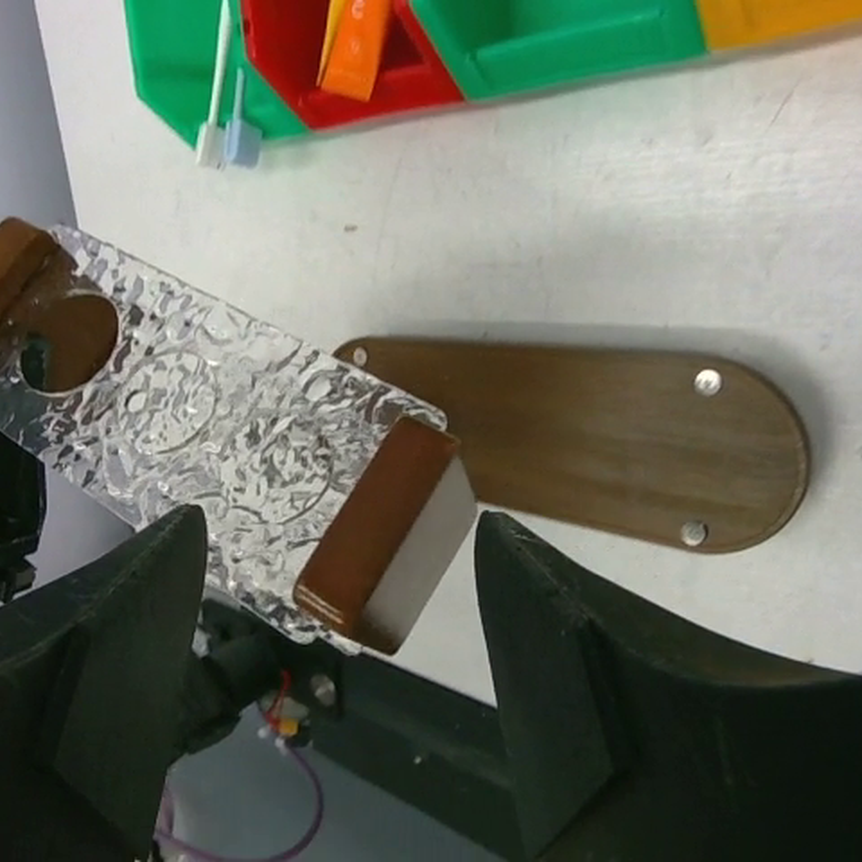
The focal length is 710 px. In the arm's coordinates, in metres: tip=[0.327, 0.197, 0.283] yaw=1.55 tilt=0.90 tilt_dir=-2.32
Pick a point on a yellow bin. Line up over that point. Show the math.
Yellow bin: pixel (724, 35)
Going straight down, the gripper lands at: (734, 339)
Gap right in the image ≈ -0.012 m
Gap up in the image ≈ 0.129 m
Image right, in the arm's axes = (cos(yaw), sin(yaw)) = (cos(1.55), sin(1.55)) = (0.021, 1.000)
Image up, in the arm's axes = (-sin(yaw), cos(yaw)) = (-1.000, 0.021)
Move = gap right × image right + gap up × image up = -0.012 × (0.021, 1.000) + 0.129 × (-1.000, 0.021) = (-0.129, -0.009) m
Target = tip + move = (0.327, 0.197) + (-0.129, -0.009) = (0.198, 0.188) m
Length of the move = √((-0.129)² + (-0.009)²) = 0.129 m
Already lined up (within 0.02 m)? 0.129 ≥ 0.02, so no
